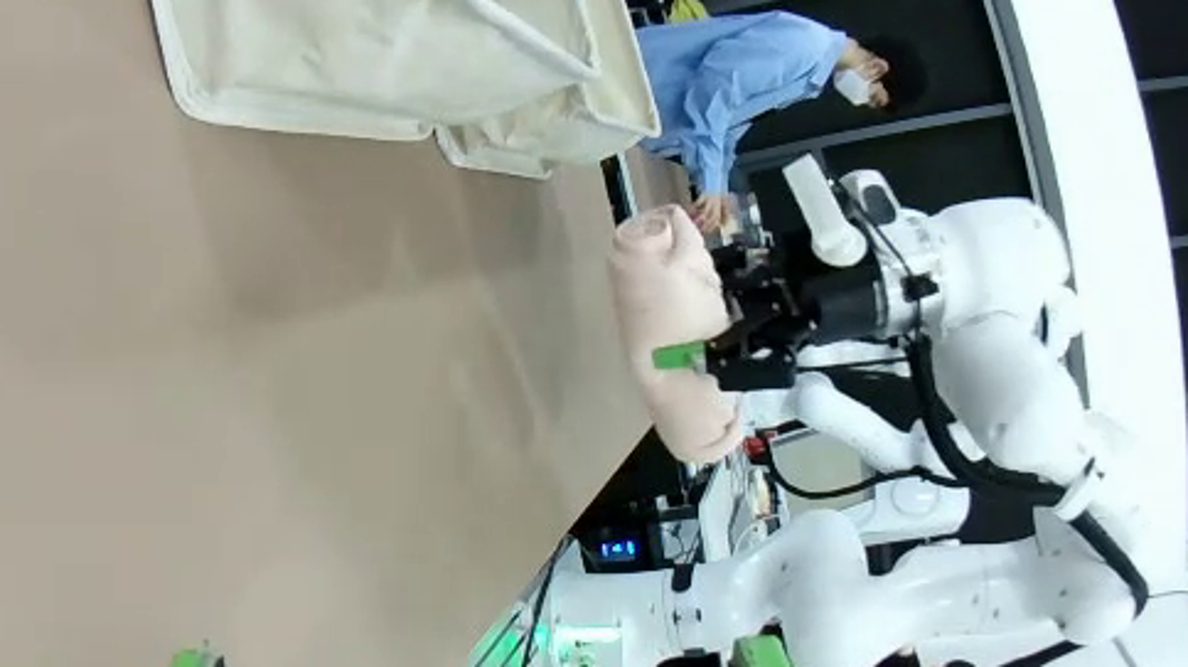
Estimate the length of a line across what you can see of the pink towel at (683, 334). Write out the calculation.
Physical size ~ 8.1 cm
Opposite edges: (625, 351), (729, 321)
Apparent size = sqrt((729 - 625)**2 + (351 - 321)**2) = 108 px
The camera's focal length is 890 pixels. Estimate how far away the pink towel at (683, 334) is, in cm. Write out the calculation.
Distance = focal length * physical size / apparent size = 890 * 8.1 / 108 = 66.8 cm
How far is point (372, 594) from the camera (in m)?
0.449
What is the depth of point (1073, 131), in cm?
319.5
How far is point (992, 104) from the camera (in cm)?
352.5
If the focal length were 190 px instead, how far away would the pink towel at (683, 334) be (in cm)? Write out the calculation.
Distance = focal length * physical size / apparent size = 190 * 8.1 / 108 = 14.2 cm
